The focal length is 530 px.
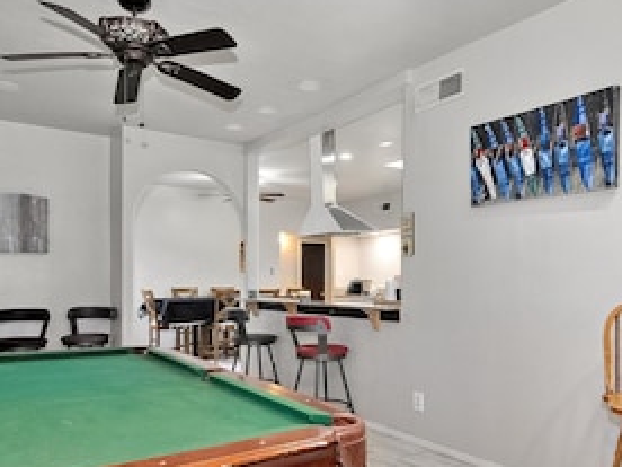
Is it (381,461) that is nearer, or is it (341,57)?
(381,461)

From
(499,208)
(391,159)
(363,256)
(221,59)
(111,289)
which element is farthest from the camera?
(363,256)

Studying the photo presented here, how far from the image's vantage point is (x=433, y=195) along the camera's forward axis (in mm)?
3636

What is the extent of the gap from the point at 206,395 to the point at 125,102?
7.15 ft

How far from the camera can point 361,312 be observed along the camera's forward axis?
4.10m

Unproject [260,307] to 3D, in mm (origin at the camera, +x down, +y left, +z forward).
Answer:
(789, 488, 5372)

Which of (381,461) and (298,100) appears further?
(298,100)

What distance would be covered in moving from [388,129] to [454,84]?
7.12 feet

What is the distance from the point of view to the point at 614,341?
248cm

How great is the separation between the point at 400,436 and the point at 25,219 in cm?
423

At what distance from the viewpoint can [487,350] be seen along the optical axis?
3131 mm

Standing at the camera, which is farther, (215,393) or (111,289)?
(111,289)

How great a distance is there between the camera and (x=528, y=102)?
3.09m

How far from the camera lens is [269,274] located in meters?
9.49

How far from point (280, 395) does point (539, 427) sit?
6.29ft

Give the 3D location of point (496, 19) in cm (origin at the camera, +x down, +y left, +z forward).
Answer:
(-120, -109, 319)

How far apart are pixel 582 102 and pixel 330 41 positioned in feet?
5.23

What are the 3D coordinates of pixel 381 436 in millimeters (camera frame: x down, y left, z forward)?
(1518, -541, 3735)

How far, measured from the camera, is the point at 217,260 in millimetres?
9873

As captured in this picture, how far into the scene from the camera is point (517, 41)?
320cm

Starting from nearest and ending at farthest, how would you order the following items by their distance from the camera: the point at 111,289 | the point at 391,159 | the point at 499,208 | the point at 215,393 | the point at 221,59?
the point at 215,393, the point at 499,208, the point at 221,59, the point at 111,289, the point at 391,159

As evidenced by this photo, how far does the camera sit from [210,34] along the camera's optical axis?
264 cm

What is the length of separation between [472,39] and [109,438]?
3.14 metres
